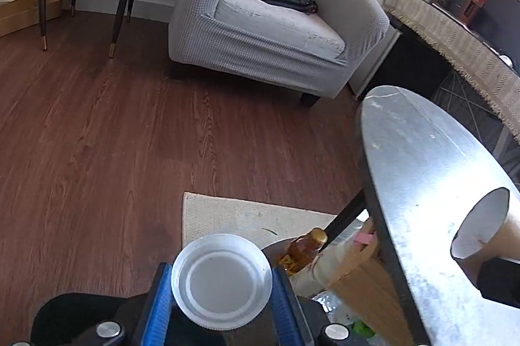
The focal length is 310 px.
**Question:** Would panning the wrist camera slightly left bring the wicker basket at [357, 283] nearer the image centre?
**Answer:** no

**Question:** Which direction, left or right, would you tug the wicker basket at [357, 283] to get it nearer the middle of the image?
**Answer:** left

